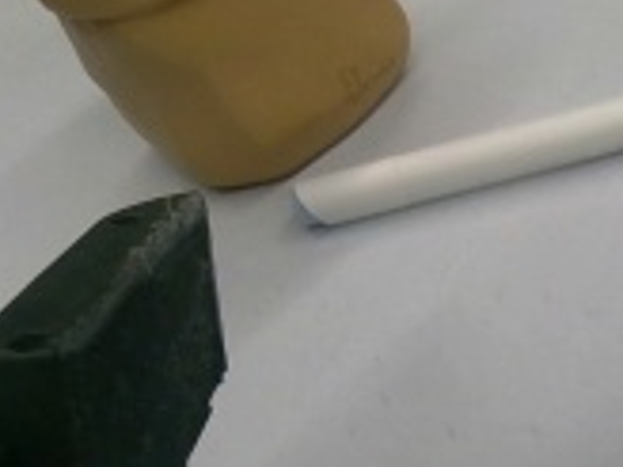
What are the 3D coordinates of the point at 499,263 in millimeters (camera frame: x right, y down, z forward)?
(42, 7, 180)

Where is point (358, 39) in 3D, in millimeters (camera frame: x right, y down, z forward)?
(13, -49, 215)

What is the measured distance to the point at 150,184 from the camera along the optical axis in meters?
0.246

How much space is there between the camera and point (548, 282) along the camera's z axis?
17.1 centimetres

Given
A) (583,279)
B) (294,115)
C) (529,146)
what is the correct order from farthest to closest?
(294,115)
(529,146)
(583,279)

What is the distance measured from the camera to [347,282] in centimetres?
19.3

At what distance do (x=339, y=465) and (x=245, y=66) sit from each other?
0.317 feet

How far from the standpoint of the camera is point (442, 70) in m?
0.233

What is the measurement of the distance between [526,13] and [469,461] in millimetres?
141

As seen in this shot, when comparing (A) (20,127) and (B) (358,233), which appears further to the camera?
(A) (20,127)

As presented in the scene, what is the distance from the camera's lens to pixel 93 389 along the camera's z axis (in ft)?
0.259

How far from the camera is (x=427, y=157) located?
0.198 meters

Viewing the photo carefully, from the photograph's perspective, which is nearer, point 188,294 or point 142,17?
point 188,294

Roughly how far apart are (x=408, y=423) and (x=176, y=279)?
0.079 meters

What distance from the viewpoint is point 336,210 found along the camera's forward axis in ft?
0.663

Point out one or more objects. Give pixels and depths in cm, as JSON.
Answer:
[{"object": "stick", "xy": [598, 127], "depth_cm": 18.6}, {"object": "cup", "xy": [203, 5], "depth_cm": 19.2}]

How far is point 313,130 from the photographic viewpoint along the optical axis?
21.8 cm

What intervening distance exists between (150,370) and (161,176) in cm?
16.2
